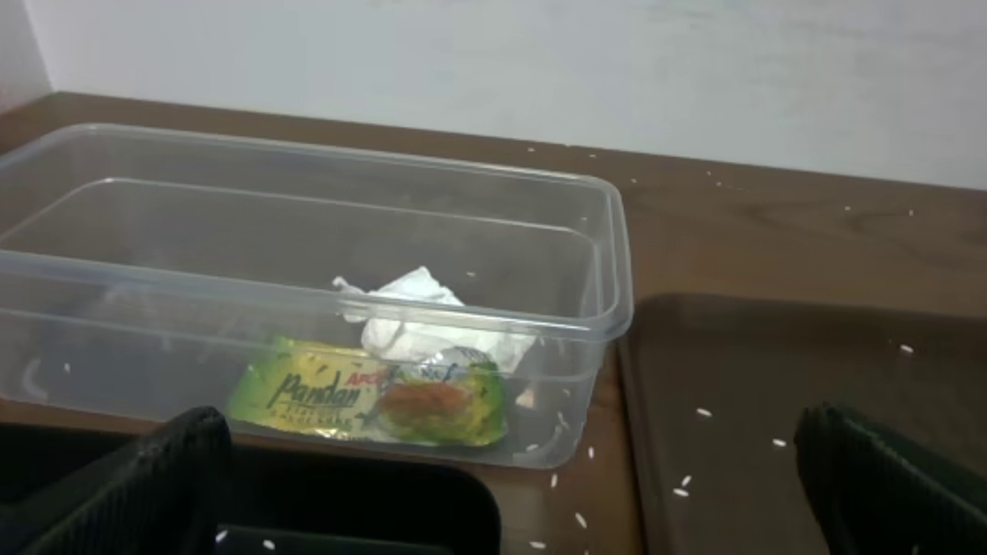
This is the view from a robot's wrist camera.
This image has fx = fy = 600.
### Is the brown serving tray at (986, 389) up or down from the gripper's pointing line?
down

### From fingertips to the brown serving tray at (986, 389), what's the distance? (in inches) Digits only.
15.0

